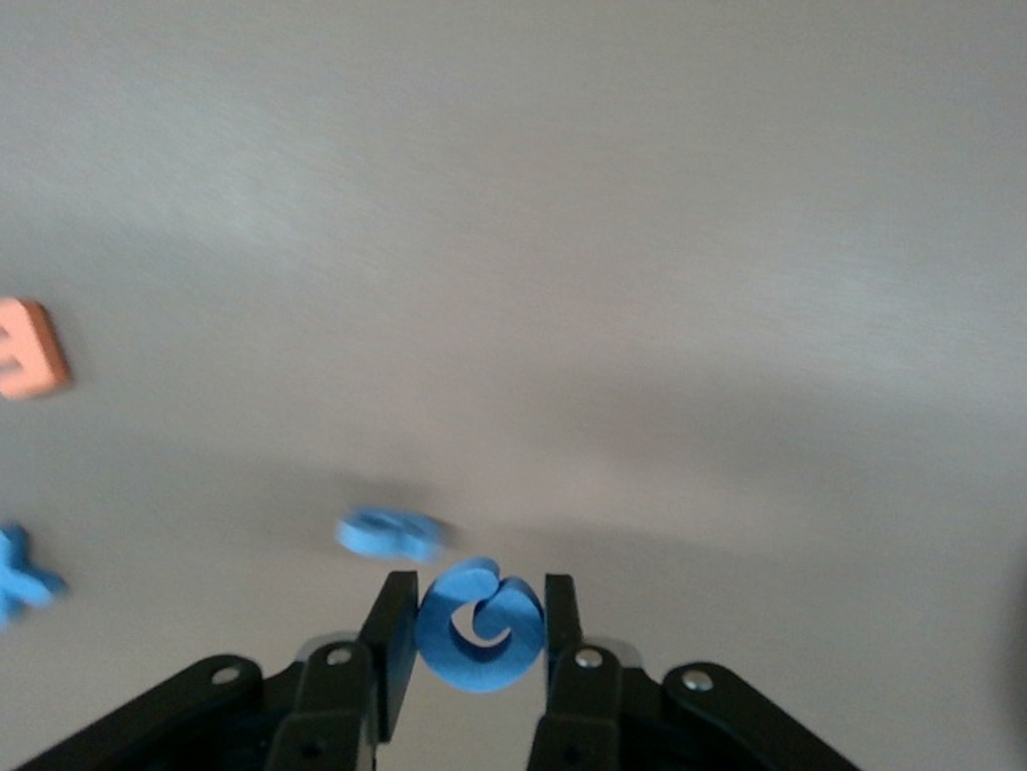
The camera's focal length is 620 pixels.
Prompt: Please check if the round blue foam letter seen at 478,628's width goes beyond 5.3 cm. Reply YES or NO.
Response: NO

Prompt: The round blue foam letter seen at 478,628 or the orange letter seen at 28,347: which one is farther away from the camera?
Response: The orange letter is the farther one.

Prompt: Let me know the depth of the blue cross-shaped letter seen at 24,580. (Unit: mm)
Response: The camera is 222 mm from the blue cross-shaped letter seen at 24,580.

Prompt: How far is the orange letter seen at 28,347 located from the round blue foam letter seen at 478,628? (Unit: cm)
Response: About 18.2 cm.

